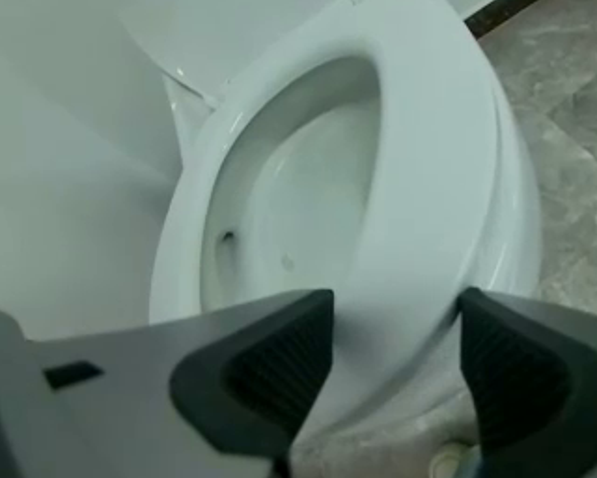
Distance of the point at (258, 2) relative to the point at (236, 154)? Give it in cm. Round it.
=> That's roughly 21 cm.
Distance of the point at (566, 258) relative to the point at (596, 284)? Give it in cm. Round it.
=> That's roughly 7 cm.
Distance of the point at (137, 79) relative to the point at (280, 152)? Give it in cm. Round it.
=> That's roughly 59 cm.
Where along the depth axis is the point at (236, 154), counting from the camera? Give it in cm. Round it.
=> That's 36 cm.
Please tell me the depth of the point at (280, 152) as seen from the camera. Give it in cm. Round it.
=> I'd say 41 cm.
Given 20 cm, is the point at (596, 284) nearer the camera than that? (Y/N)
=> N.
